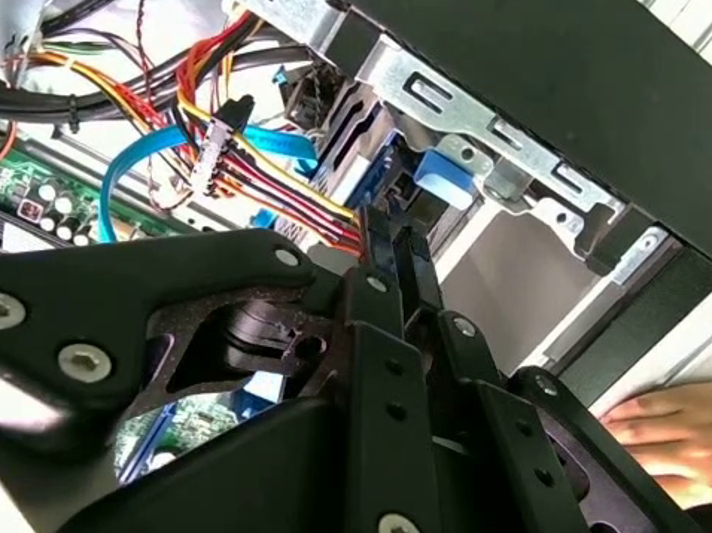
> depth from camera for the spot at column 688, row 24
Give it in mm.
312 millimetres
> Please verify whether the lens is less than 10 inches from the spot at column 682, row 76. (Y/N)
Y
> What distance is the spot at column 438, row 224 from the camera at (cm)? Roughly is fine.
18 centimetres
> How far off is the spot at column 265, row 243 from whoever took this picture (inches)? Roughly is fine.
4 inches
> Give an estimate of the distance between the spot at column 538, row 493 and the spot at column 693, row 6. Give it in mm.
318 millimetres
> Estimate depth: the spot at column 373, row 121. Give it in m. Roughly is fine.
0.20 metres
